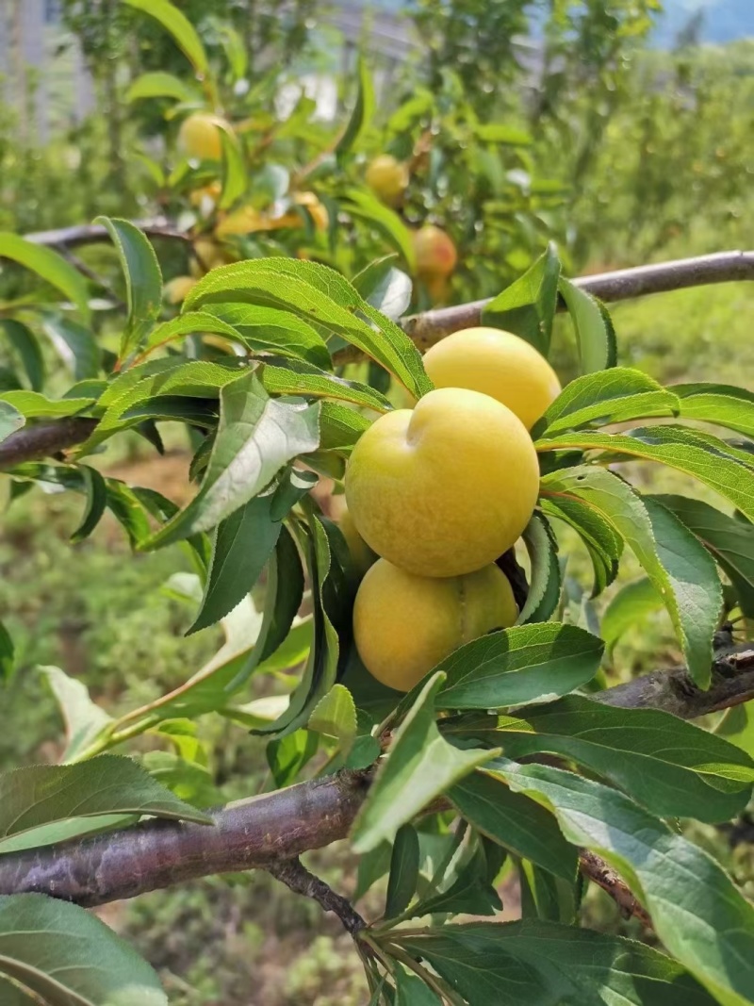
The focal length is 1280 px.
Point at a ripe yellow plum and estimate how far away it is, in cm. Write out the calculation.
Pixel: (443, 482)
Edges: (359, 530), (528, 436)
Size in pixels = sqrt((528 - 359)^2 + (530 - 436)^2) = 193 px
Physical size: about 4.8 cm
Distance = focal length * physical size / size in pixels = 1280 * 4.8 / 193 = 31.8 cm
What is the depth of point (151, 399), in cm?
32.4
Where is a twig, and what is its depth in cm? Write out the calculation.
Pixel: (316, 891)
Edges: (274, 861), (365, 927)
Size in pixels = sqrt((365 - 274)^2 + (927 - 861)^2) = 112 px
Physical size: about 3.0 cm
Distance = focal length * physical size / size in pixels = 1280 * 3.0 / 112 = 34.3 cm
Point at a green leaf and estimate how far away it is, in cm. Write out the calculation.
Pixel: (317, 308)
Edges: (221, 266), (419, 354)
Size in pixels = sqrt((419 - 221)^2 + (354 - 266)^2) = 217 px
Physical size: about 5.6 cm
Distance = focal length * physical size / size in pixels = 1280 * 5.6 / 217 = 33.0 cm
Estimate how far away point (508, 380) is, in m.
0.358
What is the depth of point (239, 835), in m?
0.320
